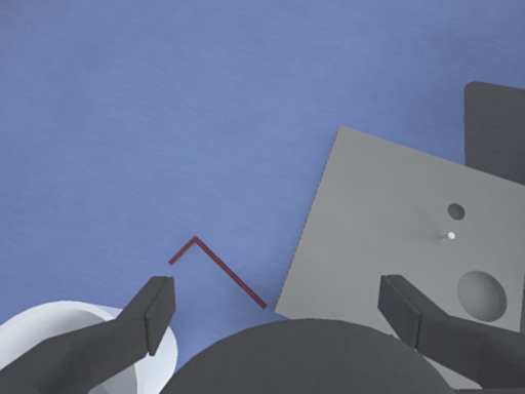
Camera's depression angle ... 72 degrees
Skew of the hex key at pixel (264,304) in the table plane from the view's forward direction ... 47 degrees
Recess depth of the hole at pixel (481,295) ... 0.7 cm
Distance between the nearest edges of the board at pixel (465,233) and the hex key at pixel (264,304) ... 0.6 cm
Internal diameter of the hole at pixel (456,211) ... 1.5 cm
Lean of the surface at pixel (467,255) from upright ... 90 degrees
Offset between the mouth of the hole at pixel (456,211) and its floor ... 0.7 cm
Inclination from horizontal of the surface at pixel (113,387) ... 0 degrees
